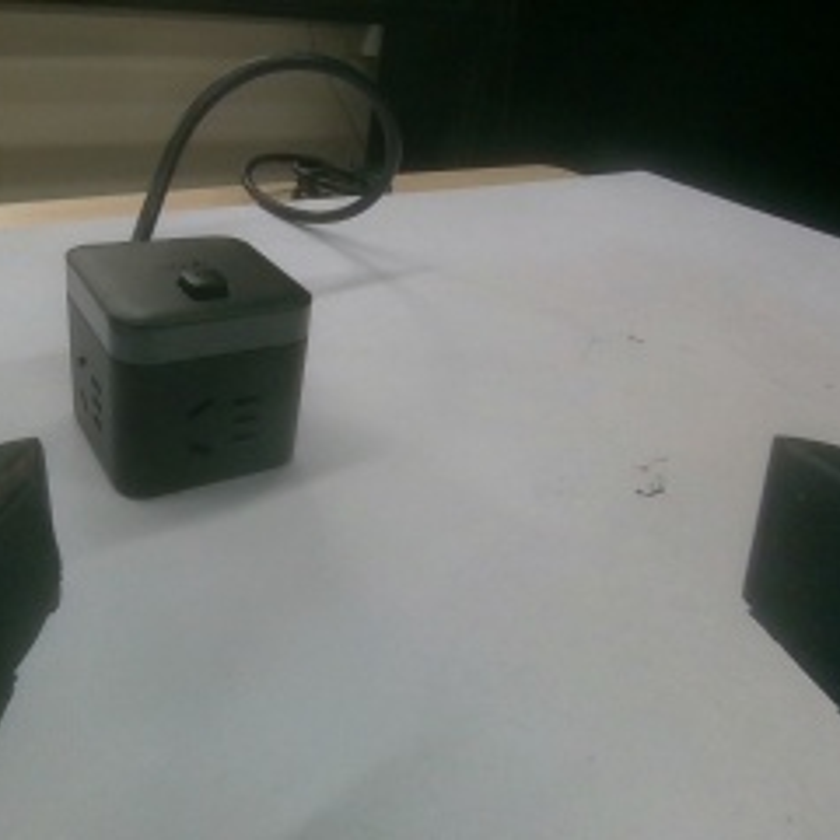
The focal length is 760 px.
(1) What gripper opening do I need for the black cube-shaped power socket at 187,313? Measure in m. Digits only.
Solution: 0.069
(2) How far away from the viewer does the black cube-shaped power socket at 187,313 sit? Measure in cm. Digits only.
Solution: 20.2
